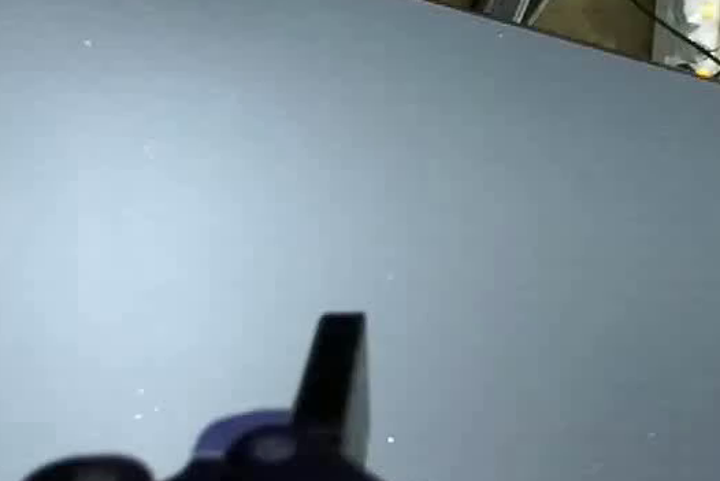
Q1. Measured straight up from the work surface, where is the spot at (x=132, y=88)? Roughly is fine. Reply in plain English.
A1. Relative to the work surface, the height of the spot at (x=132, y=88) is 0 millimetres.

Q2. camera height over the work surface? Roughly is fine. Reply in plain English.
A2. The lens's height over the work surface is 430 millimetres.

